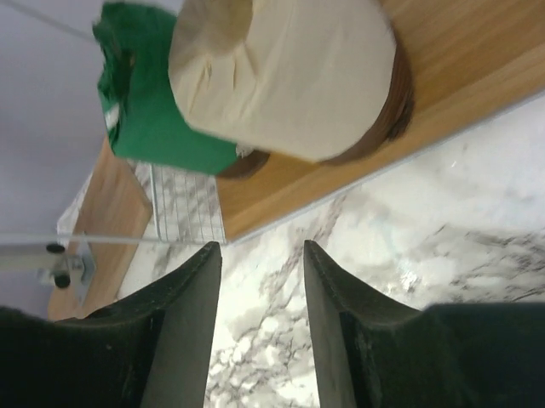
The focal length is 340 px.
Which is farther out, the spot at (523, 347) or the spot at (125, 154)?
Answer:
the spot at (125, 154)
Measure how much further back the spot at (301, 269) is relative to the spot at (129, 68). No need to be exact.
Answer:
approx. 8cm
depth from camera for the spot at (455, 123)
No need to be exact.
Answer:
approx. 20cm
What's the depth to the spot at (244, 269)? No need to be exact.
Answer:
approx. 33cm
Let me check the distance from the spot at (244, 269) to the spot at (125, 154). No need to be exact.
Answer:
approx. 15cm
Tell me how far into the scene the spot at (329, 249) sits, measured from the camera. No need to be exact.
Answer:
approx. 26cm
